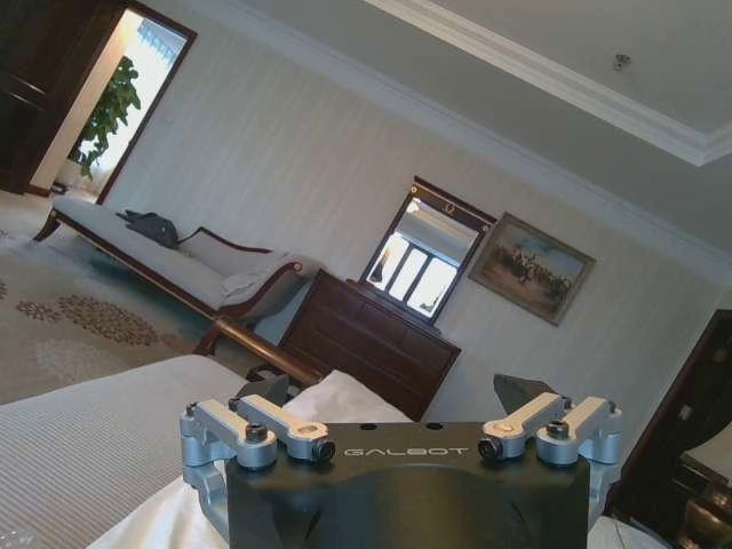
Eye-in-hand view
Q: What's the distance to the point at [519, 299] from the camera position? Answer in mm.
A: About 3578 mm.
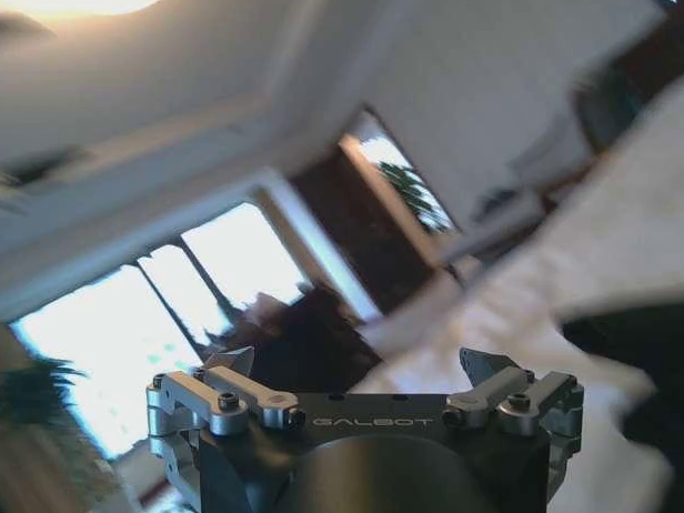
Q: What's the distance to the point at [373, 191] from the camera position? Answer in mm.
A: About 5236 mm.
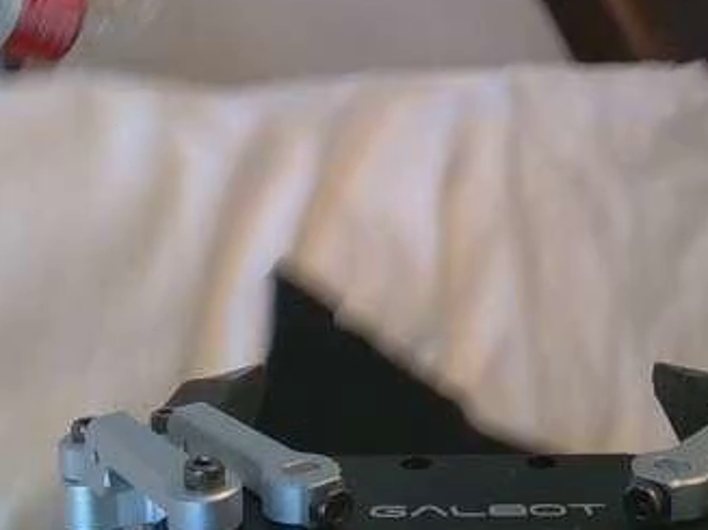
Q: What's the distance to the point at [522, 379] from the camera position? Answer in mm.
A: About 403 mm.
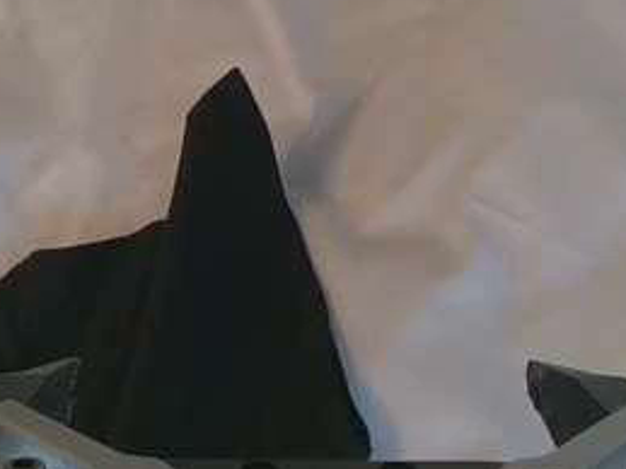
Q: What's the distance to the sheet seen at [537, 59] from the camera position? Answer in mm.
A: About 356 mm.
